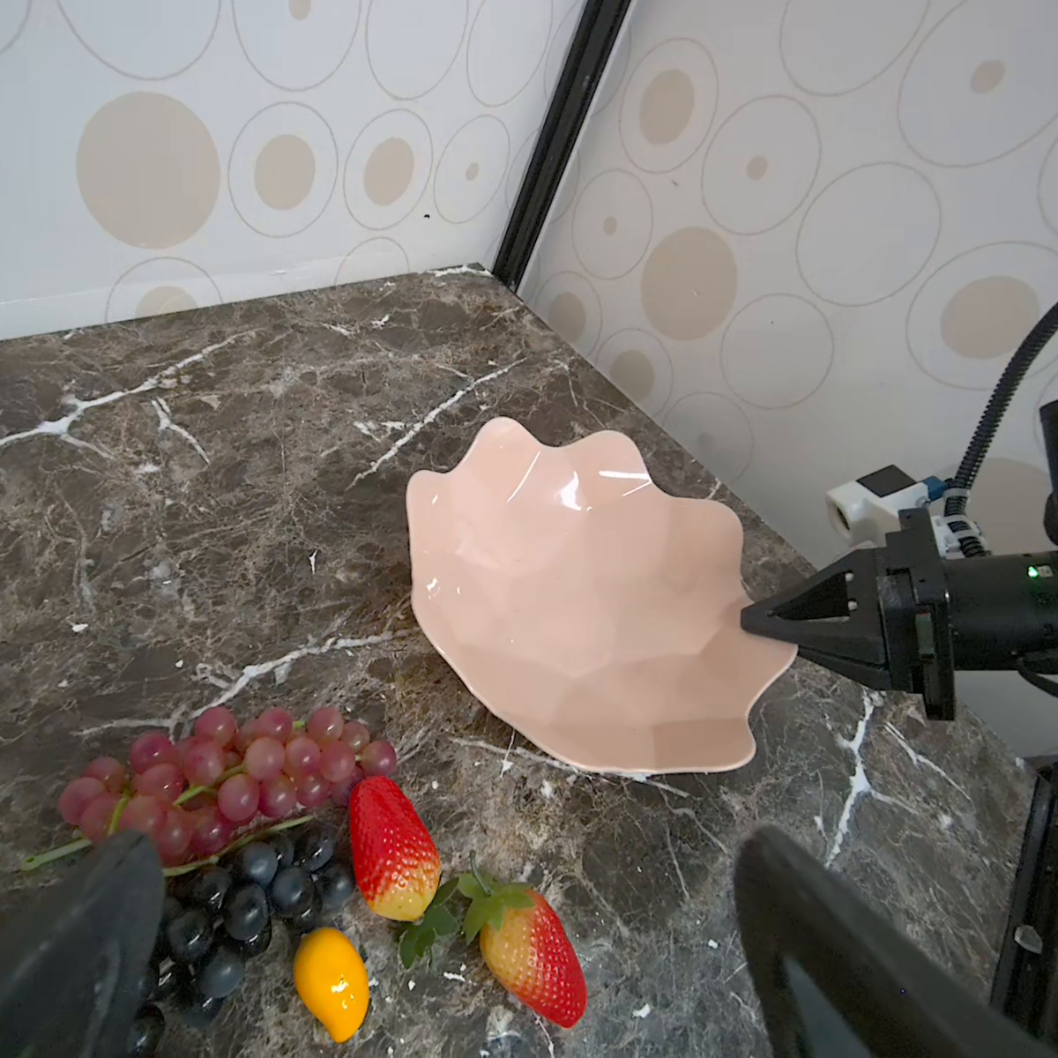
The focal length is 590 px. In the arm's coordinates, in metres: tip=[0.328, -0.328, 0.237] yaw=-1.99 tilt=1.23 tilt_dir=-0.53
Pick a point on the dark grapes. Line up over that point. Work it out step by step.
Dark grapes: pixel (247, 902)
Where the gripper would land: (286, 1026)
Gap right in the image ≈ -0.026 m
Gap up in the image ≈ 0.034 m
Image right, in the arm's axes = (cos(yaw), sin(yaw)) = (cos(-1.99), sin(-1.99)) = (-0.407, -0.913)
Image up, in the arm's axes = (-sin(yaw), cos(yaw)) = (0.913, -0.407)
Move = gap right × image right + gap up × image up = -0.026 × (-0.407, -0.913) + 0.034 × (0.913, -0.407) = (0.042, 0.010) m
Goal = tip + move = (0.328, -0.328) + (0.042, 0.010) = (0.370, -0.318) m
Distance to move = √(0.042² + 0.010²) = 0.043 m
Lined up before moving (within 0.02 m)? 0.043 ≥ 0.02, so no
